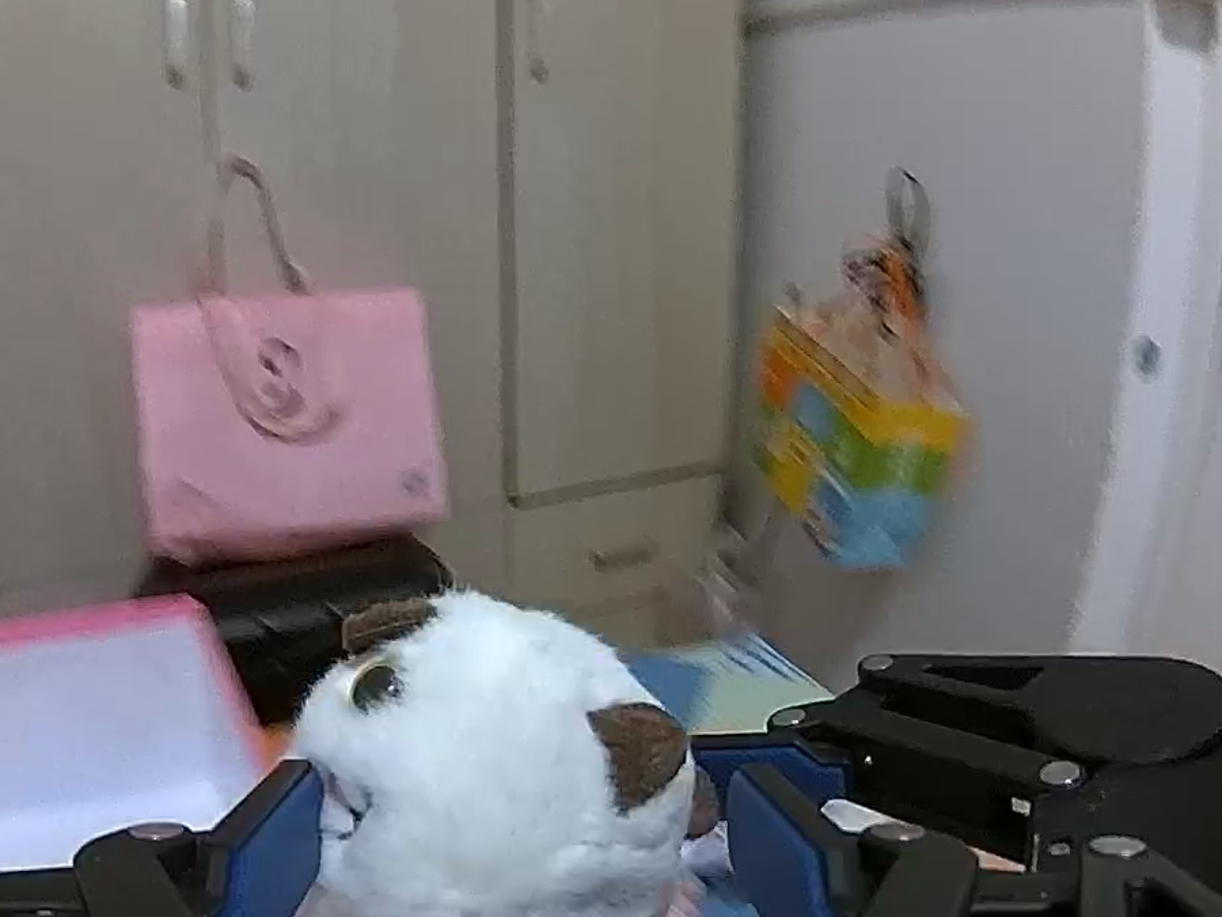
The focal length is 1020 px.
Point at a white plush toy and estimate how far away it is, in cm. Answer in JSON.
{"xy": [511, 789], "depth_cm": 13.9}
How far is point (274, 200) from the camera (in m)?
1.047
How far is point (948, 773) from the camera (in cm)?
17.7
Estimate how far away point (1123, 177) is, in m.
0.738
